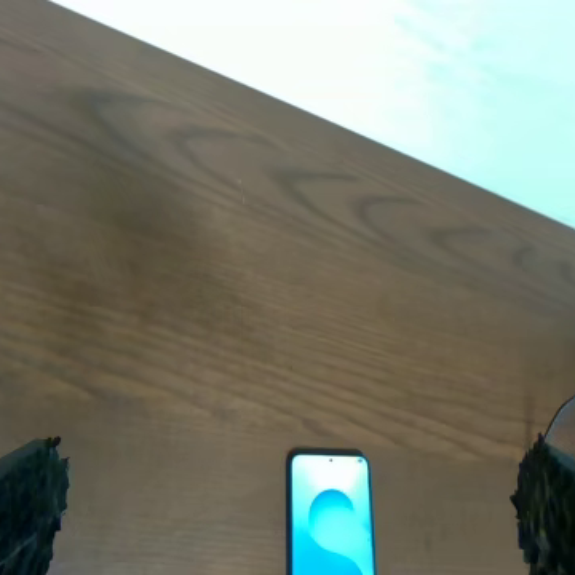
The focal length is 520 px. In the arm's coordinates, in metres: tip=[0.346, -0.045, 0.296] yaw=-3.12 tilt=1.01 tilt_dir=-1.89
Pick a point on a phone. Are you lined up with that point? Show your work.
Phone: pixel (329, 516)
Spot straight below the gripper: (72, 521)
Gap right in the picture ≈ 0.190 m
Gap up in the picture ≈ 0.010 m
Picture right, in the arm's axes = (cos(yaw), sin(yaw)) = (cos(-3.12), sin(-3.12)) = (-1.000, -0.022)
Picture up, in the arm's axes = (-sin(yaw), cos(yaw)) = (0.022, -1.000)
Move = gap right × picture right + gap up × picture up = 0.190 × (-1.000, -0.022) + 0.010 × (0.022, -1.000) = (-0.190, -0.014) m
New position = tip + move = (0.346, -0.045) + (-0.190, -0.014) = (0.156, -0.059) m
Length of the move = √((-0.190)² + (-0.014)²) = 0.191 m
Lined up (within 0.02 m)? 0.191 ≥ 0.02, so no
